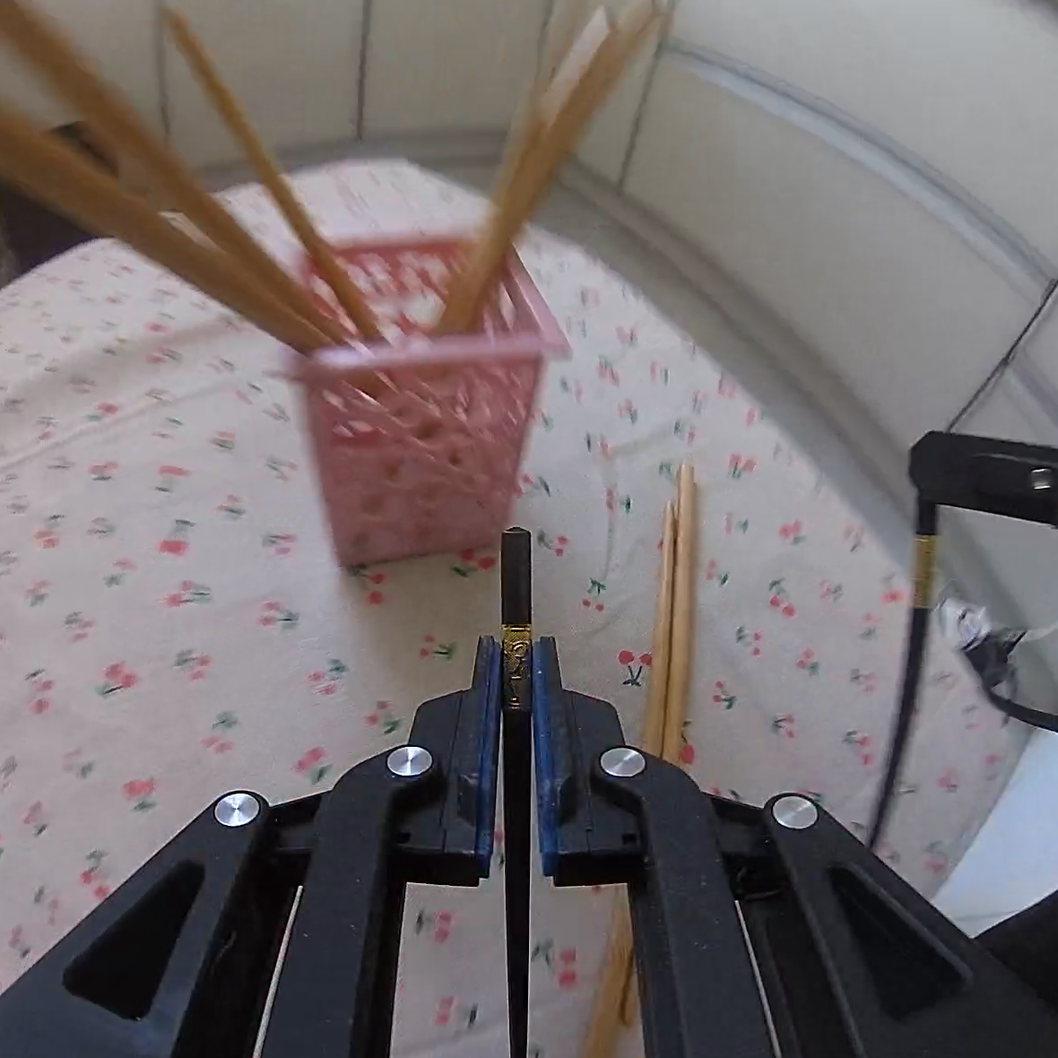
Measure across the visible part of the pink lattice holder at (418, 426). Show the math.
True size ≈ 6.5 cm
Opposite edges: (307, 409), (539, 380)
Apparent size = √((539 − 307)² + (409 − 380)²) = 234 px
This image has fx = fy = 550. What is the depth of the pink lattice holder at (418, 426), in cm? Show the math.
Depth = focal length × true size ÷ apparent size = 550 × 6.5 ÷ 234 = 15.3 cm
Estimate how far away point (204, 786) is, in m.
0.148
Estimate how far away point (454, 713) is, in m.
0.094
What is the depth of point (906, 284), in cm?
52.0
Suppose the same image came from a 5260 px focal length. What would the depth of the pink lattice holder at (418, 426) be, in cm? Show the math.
Depth = focal length × true size ÷ apparent size = 5260 × 6.5 ÷ 234 = 146.1 cm
